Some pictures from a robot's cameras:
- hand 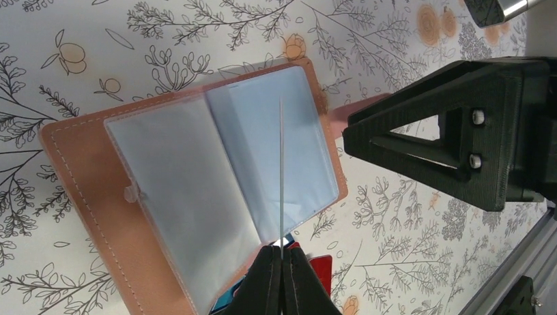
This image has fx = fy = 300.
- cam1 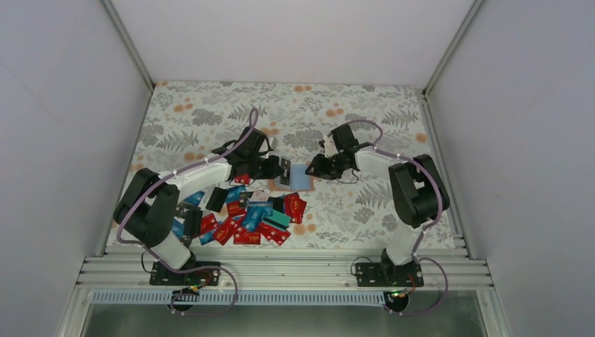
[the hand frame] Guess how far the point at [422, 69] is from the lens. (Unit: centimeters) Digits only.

28.6

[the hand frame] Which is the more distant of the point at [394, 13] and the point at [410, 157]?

point at [394, 13]

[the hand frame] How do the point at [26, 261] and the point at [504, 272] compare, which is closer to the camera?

point at [26, 261]

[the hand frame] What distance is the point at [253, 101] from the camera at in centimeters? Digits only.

17.0

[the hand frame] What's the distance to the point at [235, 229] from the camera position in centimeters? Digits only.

15.9

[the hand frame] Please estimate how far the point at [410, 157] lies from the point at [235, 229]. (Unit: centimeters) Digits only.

10.1

